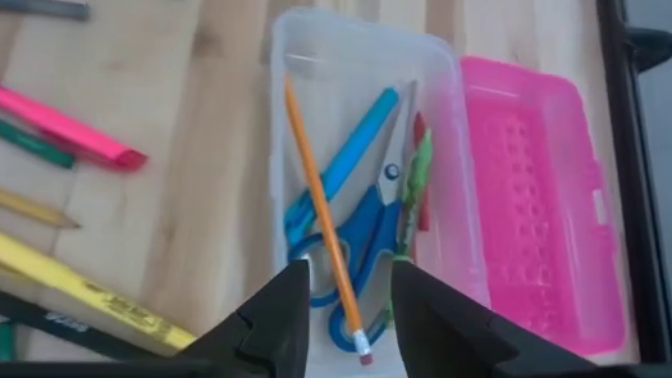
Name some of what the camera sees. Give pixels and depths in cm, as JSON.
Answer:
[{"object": "orange pencil", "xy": [318, 203], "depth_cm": 24.4}]

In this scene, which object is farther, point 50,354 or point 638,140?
point 638,140

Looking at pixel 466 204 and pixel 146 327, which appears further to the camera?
pixel 466 204

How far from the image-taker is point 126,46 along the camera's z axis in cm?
23.9

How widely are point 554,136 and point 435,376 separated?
344 mm

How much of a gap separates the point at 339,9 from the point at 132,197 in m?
0.204

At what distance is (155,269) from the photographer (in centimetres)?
21.4

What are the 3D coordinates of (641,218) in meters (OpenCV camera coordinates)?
(0.274, 0.027, 0.385)

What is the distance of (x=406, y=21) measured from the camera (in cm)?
34.4

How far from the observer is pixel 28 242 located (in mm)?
192

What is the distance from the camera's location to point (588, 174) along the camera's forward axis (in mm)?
346

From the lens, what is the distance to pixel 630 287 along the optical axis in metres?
0.372

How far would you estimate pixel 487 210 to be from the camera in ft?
1.051

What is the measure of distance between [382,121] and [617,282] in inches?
8.56

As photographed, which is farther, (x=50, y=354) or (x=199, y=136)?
(x=199, y=136)

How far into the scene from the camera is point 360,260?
0.837 feet

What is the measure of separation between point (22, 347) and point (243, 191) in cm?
13.3

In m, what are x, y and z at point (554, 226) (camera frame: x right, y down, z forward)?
(0.178, 0.031, 0.347)
